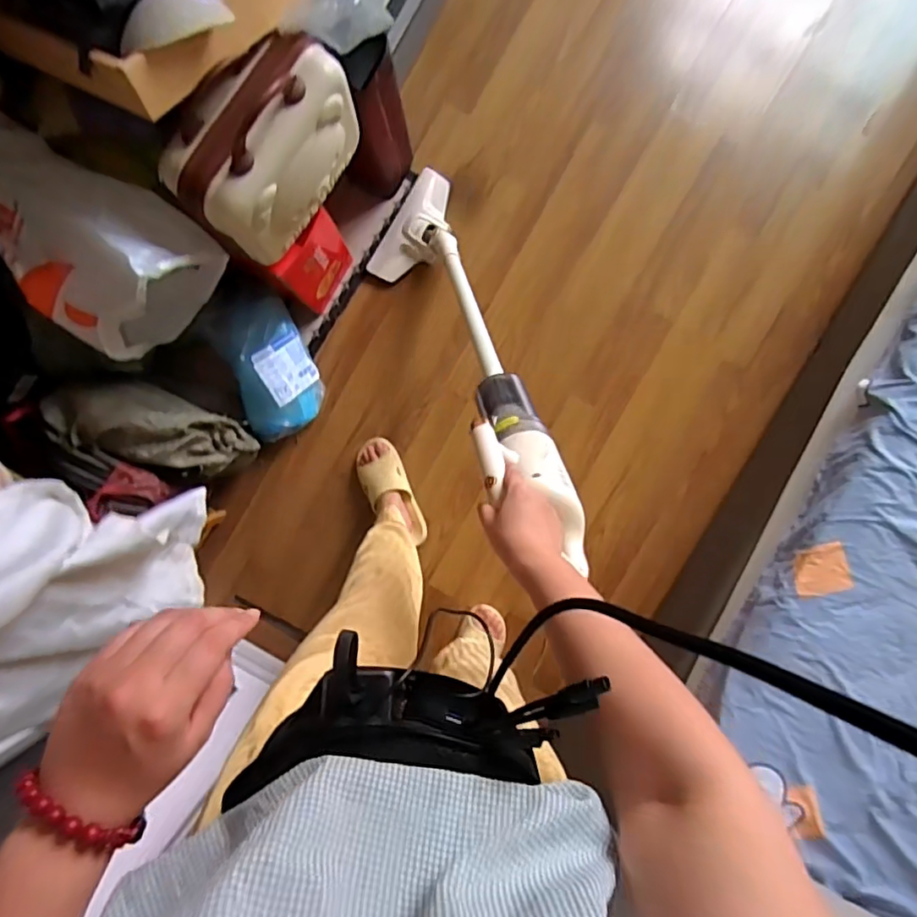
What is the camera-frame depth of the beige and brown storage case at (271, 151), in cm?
90.3
